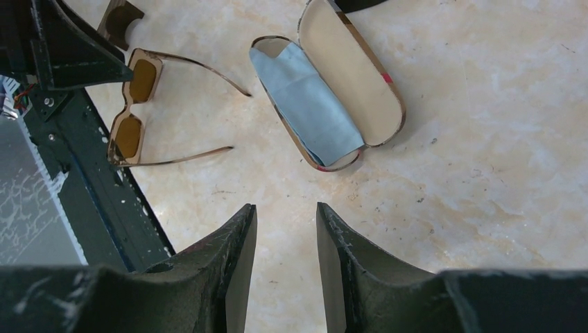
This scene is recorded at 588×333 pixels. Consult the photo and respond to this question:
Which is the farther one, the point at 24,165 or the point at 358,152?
the point at 24,165

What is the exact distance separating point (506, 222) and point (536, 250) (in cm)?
3.0

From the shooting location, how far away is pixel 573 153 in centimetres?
24.4

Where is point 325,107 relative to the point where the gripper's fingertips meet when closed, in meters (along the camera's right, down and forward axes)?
(0.034, -0.080, 0.141)

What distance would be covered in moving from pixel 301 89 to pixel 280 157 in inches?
3.13

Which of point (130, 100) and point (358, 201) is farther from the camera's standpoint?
point (130, 100)

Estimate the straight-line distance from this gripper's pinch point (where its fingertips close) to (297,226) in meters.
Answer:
0.171

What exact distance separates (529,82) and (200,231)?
0.363 meters

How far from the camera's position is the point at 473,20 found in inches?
10.92

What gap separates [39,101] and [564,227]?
67.0 centimetres

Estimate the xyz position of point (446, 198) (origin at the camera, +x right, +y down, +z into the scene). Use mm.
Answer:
(138, 27, 272)

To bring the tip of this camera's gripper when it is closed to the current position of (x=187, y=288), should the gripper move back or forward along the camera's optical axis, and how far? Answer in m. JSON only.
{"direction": "back", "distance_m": 0.100}

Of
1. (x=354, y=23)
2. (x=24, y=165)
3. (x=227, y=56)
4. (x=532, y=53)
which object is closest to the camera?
(x=532, y=53)

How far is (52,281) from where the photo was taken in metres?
0.032

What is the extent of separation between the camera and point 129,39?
0.422m

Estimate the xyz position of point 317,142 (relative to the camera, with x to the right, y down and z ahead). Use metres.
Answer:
(0.022, -0.024, 0.281)

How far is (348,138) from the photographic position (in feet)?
0.949

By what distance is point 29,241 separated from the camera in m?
0.441

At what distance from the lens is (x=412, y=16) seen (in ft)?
0.972

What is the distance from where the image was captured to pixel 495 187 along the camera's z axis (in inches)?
10.21

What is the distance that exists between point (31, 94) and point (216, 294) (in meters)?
0.584

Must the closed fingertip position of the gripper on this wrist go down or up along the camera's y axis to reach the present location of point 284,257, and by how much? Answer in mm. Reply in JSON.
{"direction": "down", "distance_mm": 73}

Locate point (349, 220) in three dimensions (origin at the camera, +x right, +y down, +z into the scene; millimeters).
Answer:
(55, 51, 298)

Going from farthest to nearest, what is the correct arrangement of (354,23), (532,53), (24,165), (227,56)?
1. (24,165)
2. (227,56)
3. (354,23)
4. (532,53)

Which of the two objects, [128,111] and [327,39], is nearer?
[327,39]

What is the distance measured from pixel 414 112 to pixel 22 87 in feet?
1.960

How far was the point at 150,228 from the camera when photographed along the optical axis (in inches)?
14.84
